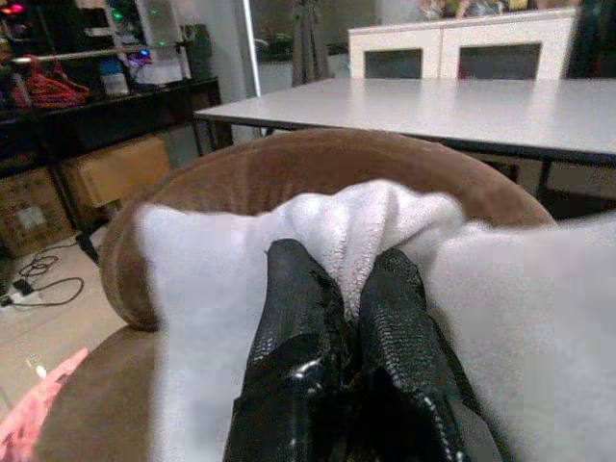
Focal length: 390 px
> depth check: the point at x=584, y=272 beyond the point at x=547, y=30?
nope
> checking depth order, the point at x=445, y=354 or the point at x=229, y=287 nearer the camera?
the point at x=445, y=354
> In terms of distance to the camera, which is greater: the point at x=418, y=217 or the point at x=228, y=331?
the point at x=228, y=331
